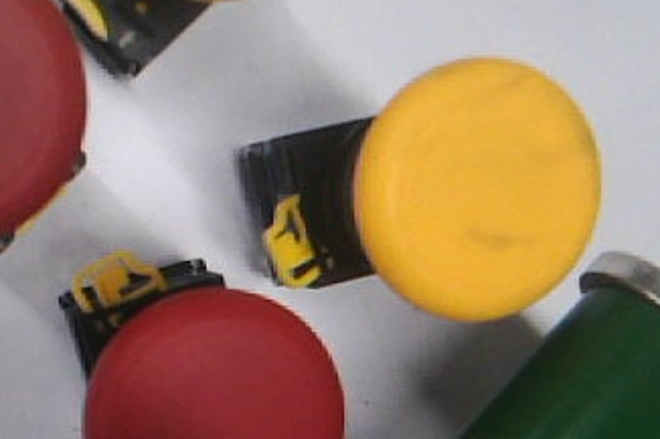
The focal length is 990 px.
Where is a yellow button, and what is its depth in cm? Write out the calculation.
Pixel: (476, 177)
Edge pixels: (386, 280), (569, 97)
Size in the image = √((569 - 386)² + (280 - 97)²) = 259 px
Real size ≈ 3.8 cm
Distance = focal length × real size / size in the image = 990 × 3.8 / 259 = 14.5 cm
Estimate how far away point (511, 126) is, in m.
0.14
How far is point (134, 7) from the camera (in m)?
0.17
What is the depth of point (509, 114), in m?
0.14
